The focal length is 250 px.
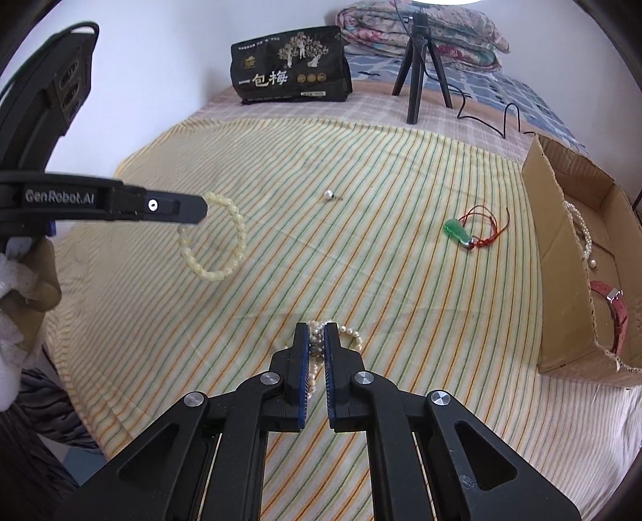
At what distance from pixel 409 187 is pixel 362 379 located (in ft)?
0.62

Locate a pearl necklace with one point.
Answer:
(582, 232)

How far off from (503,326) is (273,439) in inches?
6.55

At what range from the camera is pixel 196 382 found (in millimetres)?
141

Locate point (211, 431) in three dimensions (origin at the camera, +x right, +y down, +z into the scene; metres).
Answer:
(-0.033, 0.052, 0.061)

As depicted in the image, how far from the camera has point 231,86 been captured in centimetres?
50.2

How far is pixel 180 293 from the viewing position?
0.18 meters

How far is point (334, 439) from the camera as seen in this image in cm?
11.4

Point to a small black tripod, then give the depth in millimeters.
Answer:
(419, 68), 252 millimeters

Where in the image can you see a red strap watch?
(616, 308)

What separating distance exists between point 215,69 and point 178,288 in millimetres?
592

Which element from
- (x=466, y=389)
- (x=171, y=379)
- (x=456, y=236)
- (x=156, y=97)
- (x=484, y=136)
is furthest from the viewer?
(x=156, y=97)

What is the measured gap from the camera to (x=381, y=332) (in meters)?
0.14

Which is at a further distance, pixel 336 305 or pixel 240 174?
pixel 240 174

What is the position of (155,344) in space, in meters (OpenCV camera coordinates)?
(-0.128, 0.062, 0.160)

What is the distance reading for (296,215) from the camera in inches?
8.22

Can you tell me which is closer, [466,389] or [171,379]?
[466,389]

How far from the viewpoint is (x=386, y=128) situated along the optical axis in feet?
0.90

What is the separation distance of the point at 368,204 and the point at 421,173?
0.256 feet

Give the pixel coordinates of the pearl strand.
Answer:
[317, 339]

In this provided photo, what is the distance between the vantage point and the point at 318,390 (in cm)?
13.2
